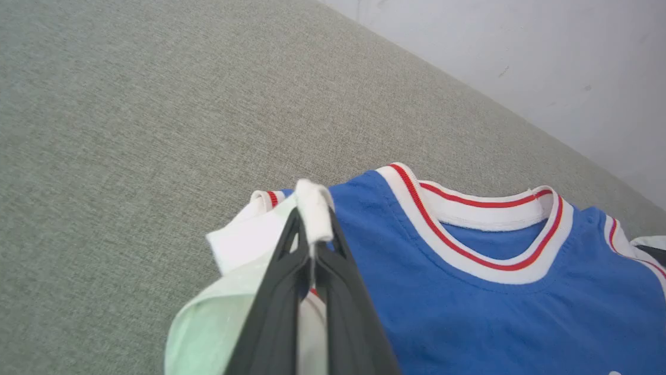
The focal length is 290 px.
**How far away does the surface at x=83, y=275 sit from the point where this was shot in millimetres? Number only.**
125

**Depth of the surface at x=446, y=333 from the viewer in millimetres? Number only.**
158

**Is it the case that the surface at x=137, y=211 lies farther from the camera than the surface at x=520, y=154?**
nope

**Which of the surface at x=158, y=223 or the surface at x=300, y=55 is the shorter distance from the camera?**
surface at x=158, y=223

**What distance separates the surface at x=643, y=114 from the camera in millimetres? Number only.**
465

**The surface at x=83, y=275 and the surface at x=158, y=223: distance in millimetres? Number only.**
38

